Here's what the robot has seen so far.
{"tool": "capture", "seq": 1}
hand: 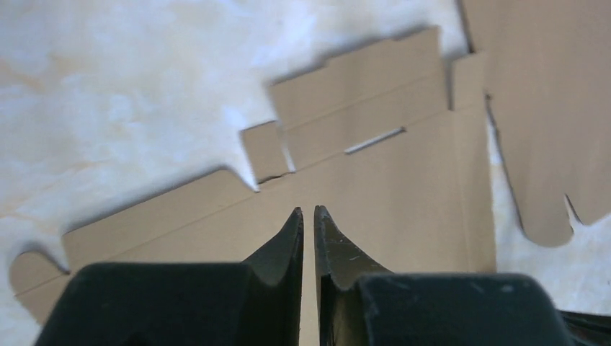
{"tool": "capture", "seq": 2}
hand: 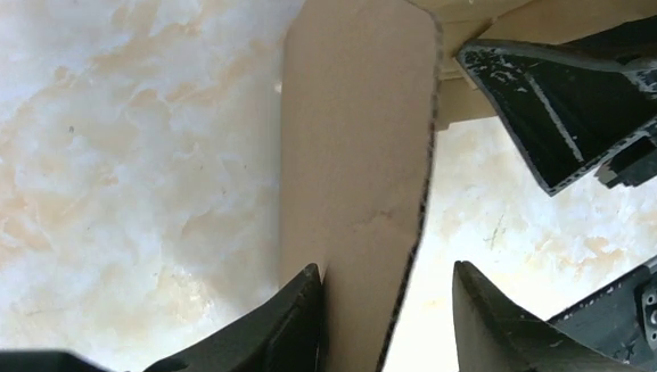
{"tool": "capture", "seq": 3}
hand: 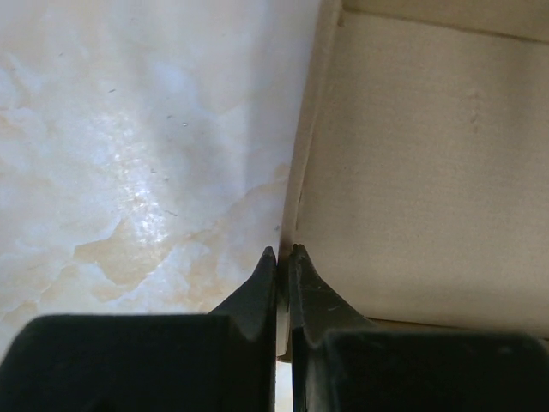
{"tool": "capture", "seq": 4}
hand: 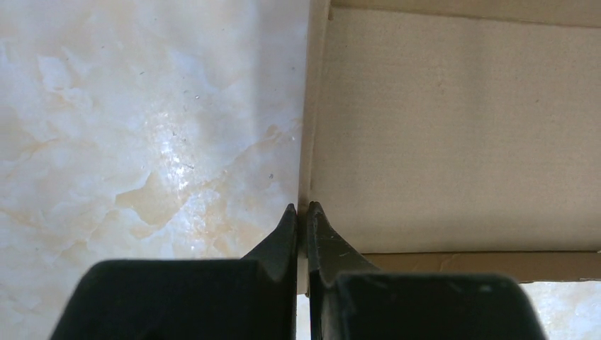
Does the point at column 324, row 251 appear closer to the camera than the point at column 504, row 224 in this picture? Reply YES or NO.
YES
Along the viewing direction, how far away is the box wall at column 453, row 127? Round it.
16 cm
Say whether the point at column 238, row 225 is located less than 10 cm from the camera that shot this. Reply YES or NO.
NO
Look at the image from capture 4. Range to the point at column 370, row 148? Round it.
16 cm
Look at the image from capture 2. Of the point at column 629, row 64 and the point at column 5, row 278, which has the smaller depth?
the point at column 629, row 64
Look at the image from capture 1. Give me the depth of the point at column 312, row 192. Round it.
23 cm
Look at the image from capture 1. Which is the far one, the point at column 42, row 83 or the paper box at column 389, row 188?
the paper box at column 389, row 188
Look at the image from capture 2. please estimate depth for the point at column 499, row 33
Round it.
23 cm
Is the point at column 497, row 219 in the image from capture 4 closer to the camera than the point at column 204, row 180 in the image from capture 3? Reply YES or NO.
NO
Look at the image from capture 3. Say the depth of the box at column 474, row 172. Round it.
16 cm
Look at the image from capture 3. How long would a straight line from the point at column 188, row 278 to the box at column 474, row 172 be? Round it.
14 cm
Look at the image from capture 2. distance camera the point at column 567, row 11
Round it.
19 cm
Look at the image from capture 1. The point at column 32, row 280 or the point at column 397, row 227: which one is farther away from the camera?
the point at column 397, row 227
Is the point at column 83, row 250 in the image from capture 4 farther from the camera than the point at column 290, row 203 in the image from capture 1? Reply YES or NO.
NO
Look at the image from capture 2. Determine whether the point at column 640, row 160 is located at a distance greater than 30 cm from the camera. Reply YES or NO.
NO
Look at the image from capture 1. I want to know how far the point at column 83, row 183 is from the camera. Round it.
19 cm
